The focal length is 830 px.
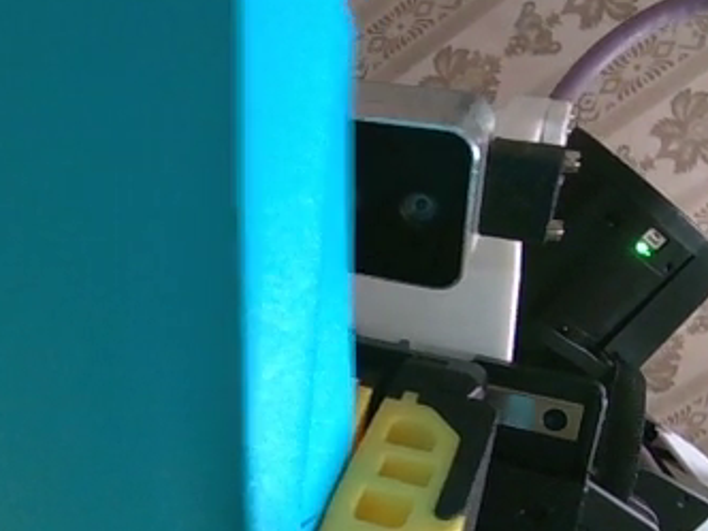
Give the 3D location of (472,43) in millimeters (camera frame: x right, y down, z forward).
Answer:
(95, -181, 717)

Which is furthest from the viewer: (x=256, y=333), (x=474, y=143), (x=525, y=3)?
(x=525, y=3)

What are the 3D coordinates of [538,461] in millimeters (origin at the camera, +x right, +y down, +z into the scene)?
(47, 50, 214)

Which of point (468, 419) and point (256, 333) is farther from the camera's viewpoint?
point (468, 419)

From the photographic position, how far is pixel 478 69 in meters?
0.717

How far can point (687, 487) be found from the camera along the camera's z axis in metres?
0.316

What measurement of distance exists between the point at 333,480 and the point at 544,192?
0.266ft

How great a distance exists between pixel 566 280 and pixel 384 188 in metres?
0.101

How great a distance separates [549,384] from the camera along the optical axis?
21.5 centimetres

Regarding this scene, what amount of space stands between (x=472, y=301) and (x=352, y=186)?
0.047 m

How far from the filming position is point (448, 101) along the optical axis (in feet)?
0.632

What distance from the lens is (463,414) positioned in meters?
0.186

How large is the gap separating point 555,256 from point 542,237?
2.90 inches

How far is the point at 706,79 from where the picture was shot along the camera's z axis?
2.296ft

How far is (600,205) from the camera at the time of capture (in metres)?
0.269

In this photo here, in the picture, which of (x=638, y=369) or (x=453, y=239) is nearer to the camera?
(x=453, y=239)

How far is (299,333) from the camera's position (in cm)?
10.0

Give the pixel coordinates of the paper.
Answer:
[135, 256]
